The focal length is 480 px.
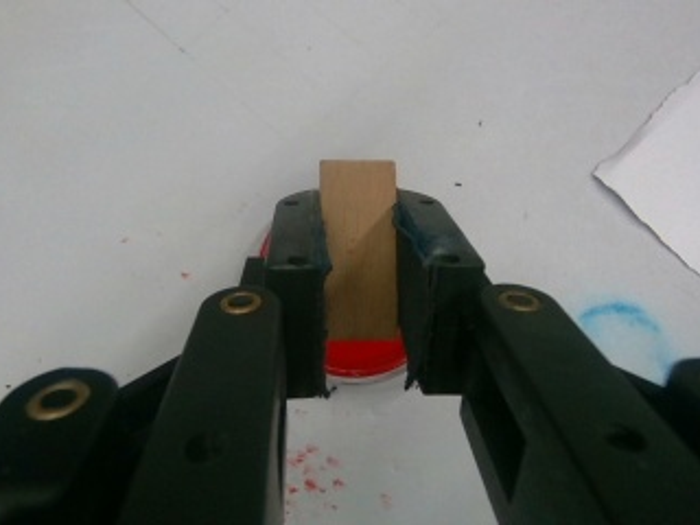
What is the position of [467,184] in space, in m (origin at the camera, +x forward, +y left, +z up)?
(0.207, -0.050, 0.034)

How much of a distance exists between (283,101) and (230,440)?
0.633 feet

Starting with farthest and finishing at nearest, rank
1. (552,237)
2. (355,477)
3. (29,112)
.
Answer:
(29,112)
(552,237)
(355,477)

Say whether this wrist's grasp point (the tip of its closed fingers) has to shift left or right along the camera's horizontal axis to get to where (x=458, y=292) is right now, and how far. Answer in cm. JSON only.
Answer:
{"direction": "right", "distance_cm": 1.8}

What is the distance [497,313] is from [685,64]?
21.4 cm

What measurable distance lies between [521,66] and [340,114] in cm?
8.6

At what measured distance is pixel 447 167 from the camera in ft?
0.686

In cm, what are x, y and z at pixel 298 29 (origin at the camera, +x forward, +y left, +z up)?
(22.8, 2.5, 11.2)

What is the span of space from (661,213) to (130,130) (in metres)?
0.236

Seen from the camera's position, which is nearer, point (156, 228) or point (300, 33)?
point (156, 228)

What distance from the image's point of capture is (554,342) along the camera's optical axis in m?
0.069

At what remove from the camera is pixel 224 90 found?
0.221 m

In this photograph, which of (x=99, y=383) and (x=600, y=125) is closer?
(x=99, y=383)

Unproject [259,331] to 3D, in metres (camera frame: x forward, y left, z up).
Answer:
(0.070, 0.014, -0.010)

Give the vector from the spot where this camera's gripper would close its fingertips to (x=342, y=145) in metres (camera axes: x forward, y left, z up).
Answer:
(0.105, 0.004, 0.048)

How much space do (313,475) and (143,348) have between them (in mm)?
86

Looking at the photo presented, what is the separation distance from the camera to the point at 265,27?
229 mm

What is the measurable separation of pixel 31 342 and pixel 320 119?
158 millimetres

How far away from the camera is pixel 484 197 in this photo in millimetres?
206

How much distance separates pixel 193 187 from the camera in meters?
0.210

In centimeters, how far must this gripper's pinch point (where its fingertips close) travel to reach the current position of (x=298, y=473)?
11.4

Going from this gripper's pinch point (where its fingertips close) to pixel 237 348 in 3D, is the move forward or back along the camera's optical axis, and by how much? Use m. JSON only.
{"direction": "back", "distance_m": 0.042}

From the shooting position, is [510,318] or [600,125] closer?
[510,318]

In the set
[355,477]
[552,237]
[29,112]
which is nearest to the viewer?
[355,477]

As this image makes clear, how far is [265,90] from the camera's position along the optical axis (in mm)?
220

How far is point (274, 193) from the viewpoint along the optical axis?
208mm

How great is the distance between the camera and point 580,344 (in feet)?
0.225
